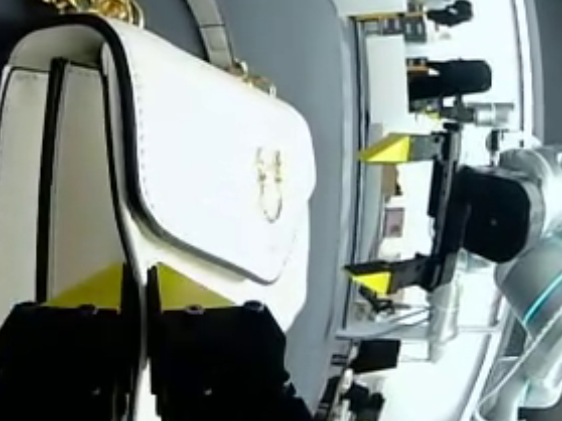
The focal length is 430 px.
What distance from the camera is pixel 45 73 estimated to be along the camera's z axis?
4.42 inches

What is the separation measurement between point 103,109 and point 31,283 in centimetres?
6.2

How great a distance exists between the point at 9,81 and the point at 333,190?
674 mm

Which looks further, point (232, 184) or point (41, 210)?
point (232, 184)

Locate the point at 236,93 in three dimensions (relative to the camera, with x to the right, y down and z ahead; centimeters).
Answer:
(-1.6, -4.4, 15.7)

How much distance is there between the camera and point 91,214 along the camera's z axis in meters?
0.111

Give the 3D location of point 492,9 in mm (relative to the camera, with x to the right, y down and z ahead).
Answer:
(2879, -2215, 4521)

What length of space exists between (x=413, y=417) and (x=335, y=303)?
4.184 meters

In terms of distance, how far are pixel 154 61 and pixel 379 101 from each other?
1598 mm

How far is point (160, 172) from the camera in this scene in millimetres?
109

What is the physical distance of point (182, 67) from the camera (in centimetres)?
12.4

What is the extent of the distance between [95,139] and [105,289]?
0.044m

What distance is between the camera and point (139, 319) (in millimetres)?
98

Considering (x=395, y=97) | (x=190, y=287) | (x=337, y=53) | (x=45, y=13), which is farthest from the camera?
(x=395, y=97)

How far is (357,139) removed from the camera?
1.166m

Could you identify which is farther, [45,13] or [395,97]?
[395,97]

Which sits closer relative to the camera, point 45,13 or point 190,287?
point 190,287

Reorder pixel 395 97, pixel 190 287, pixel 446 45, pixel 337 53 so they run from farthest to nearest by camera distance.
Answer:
pixel 446 45 → pixel 395 97 → pixel 337 53 → pixel 190 287

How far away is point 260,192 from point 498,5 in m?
5.708

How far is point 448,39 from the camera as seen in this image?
15.565 ft

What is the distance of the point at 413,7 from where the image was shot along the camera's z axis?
4749 millimetres

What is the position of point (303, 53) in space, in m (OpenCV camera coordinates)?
(0.033, -0.188, 0.502)

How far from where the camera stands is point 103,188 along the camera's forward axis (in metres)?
0.111
